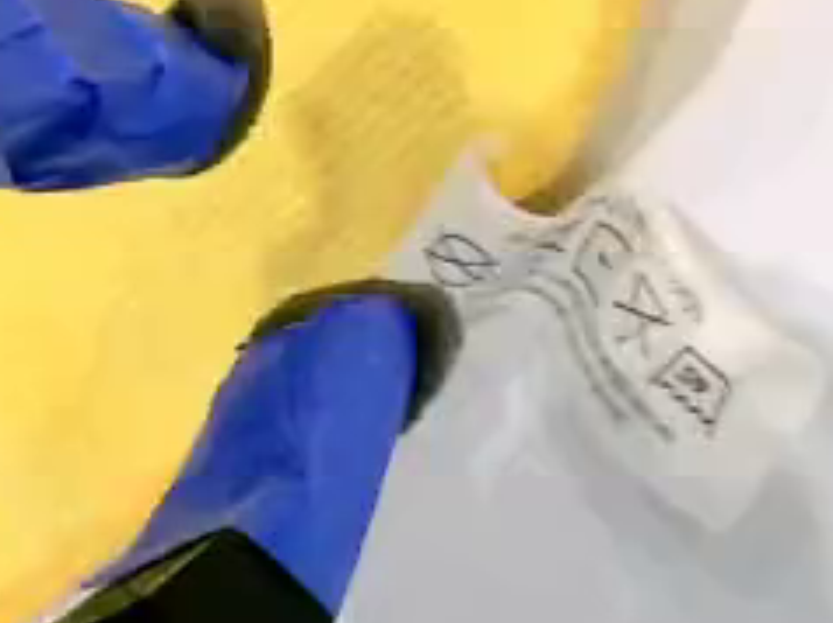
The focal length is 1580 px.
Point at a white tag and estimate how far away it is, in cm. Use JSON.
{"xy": [691, 386], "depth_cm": 16.6}
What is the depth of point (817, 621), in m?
0.169
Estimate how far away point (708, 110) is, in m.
0.166
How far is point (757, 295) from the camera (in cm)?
16.7
